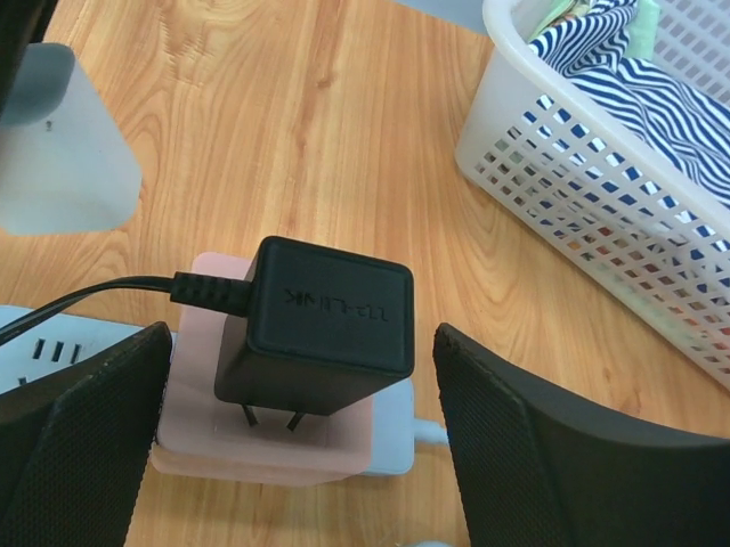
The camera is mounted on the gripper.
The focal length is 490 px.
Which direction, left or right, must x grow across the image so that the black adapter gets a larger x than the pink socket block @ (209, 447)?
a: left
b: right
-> b
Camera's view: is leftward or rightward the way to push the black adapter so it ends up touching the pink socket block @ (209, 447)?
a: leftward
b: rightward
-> a
